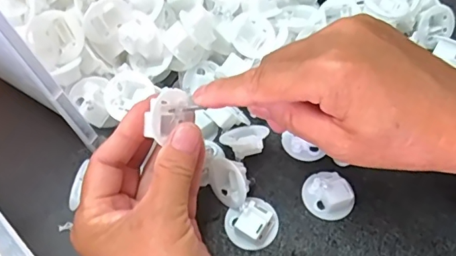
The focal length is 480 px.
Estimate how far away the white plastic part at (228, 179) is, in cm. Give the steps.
Edges: (211, 157), (242, 206)
Real span ≈ 3.7 cm
Span in the image = sqrt((242 - 211)^2 + (206 - 157)^2) = 58 px
Distance = focal length * real span / span in the image = 480 * 3.7 / 58 = 30.6 cm
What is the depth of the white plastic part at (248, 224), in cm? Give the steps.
Edges: (224, 224), (278, 224)
Real span ≈ 3.4 cm
Span in the image = 278 - 224 = 54 px
Distance = focal length * real span / span in the image = 480 * 3.4 / 54 = 30.2 cm
